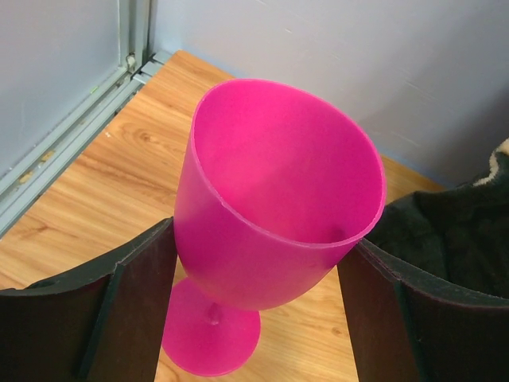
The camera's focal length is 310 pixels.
In order to align with the pink plastic goblet seen at (281, 186), should the arm translate left or right? Right
What distance separates the pink plastic goblet seen at (281, 186) from the camera? About 6.3 in
